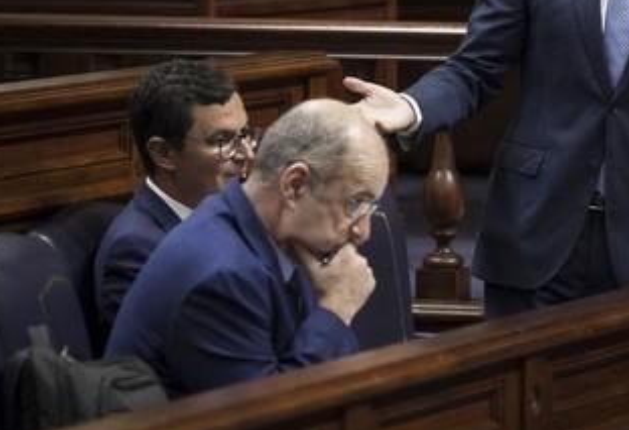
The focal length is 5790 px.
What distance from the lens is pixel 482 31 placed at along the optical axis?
9.34m

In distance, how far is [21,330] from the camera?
27.3 ft

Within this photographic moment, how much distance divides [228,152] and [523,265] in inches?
20.6

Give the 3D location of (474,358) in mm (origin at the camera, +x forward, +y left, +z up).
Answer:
(7658, -212, -190)

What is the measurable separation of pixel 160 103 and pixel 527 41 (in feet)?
2.18

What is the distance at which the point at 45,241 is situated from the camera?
890cm

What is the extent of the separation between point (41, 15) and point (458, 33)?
1108mm

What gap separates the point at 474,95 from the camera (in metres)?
9.33

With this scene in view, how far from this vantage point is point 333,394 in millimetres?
7100

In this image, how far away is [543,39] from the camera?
9.29m

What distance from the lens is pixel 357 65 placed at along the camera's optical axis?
41.3 ft

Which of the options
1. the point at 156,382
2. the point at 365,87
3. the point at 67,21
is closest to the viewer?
the point at 156,382

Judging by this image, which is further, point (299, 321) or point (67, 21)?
point (67, 21)

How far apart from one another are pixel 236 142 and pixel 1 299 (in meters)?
0.97

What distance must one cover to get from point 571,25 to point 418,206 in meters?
7.21

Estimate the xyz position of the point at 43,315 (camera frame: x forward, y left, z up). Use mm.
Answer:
(8474, 396, -147)

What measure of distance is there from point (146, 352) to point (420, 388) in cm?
66

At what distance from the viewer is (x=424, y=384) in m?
7.48

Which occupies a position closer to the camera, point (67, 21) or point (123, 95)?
point (123, 95)

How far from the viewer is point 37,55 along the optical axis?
1248 centimetres

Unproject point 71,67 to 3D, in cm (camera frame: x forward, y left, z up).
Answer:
(1281, 54, 33)

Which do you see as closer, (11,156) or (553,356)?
(553,356)

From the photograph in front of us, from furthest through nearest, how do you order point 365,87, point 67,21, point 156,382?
point 67,21 > point 365,87 > point 156,382
